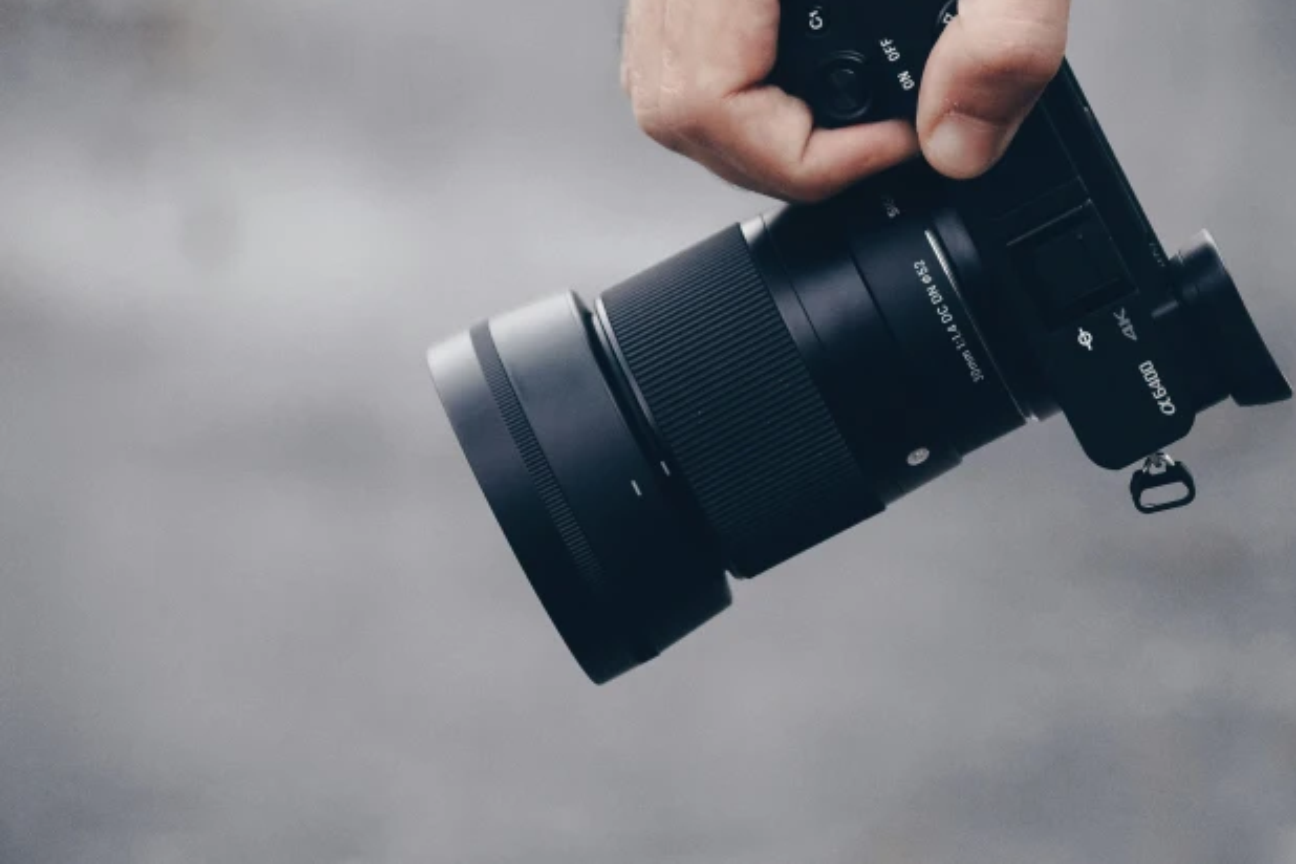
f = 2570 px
1. The ridged rubber grip on lens @ (737, 405) is how far from the camera?
519 mm.
2. Check whether the distance from the camera to the point at (743, 391) is below 1000 mm. Return a boolean.
True
3. Need depth of the camera lens @ (716, 418) from the camera.
520 mm.
4. i need the depth for the black mirrorless camera @ (839, 332)
514 mm.
5. Find the distance between the point at (674, 317) and the camera.
523 mm.
6. The point at (674, 317) to the black mirrorless camera @ (839, 332), how far?
35 mm.
7. Depth of the point at (1053, 219) from the viewer?
501 mm.
